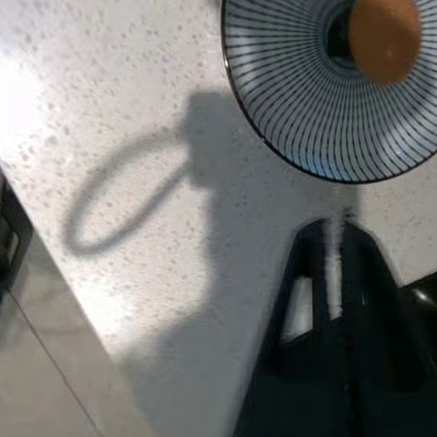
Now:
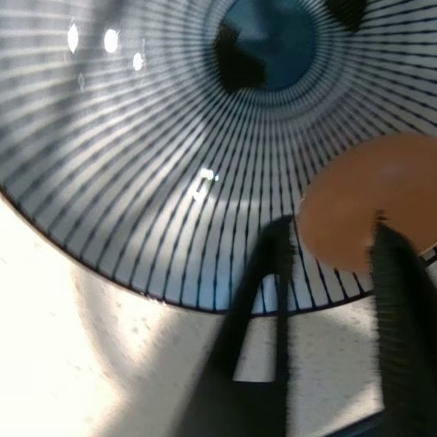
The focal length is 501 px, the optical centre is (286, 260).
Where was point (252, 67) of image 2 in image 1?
[341, 44]
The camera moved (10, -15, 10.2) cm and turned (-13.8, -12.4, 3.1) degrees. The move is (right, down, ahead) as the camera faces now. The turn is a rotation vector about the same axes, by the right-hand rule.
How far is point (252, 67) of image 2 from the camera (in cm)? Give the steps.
Match in image 1: (341, 44)
Lens distortion: small
Corrected for the turn = (341, 44) rotated by (13.8, 12.4, -3.1) degrees = (456, -143)
Disparity in y = -143 - 67 = -210 px
Pixels from centre = -143 - 260 = -403 px
Depth = (focal length × move down - pixels from centre × move ahead) / disparity = (501 × (-15) - (-403) × 10.2) / (-210) = (-7515 - (-4110.6)) / (-210) = -3404.4 / (-210) = 16.2 cm
